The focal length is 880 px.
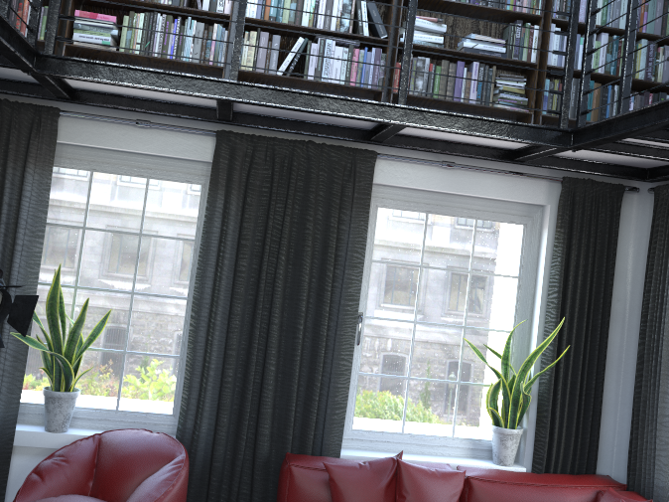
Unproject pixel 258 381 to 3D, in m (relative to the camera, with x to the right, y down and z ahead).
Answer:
(-0.43, 0.74, 5.10)

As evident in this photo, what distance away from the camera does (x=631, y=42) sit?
387cm

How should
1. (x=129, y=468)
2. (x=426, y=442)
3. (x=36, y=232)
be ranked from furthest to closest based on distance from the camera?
(x=426, y=442) → (x=36, y=232) → (x=129, y=468)

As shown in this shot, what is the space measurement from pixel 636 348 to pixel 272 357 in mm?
2275

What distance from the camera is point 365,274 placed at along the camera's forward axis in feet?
17.6

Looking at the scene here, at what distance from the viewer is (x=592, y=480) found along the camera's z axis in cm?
510

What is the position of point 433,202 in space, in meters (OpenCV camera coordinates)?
(0.61, -0.30, 5.42)

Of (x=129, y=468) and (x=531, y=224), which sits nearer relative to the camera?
(x=129, y=468)

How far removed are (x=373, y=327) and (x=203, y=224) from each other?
121cm

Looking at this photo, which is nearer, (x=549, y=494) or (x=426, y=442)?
(x=549, y=494)

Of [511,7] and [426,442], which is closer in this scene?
[511,7]

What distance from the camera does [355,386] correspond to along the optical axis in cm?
538

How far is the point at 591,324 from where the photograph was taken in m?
5.29

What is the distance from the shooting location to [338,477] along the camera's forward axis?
15.4 feet

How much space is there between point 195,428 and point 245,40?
2.18m

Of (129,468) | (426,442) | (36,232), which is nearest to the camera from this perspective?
(129,468)

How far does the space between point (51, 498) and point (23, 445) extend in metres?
0.69

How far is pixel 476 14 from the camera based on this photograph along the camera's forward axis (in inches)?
204

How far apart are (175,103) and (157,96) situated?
0.16 m

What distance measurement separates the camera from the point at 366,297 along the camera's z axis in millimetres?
5380

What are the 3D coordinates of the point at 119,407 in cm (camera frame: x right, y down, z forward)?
(-124, 89, 523)

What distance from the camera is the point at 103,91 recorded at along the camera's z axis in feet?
16.3

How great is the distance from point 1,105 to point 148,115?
30.6 inches
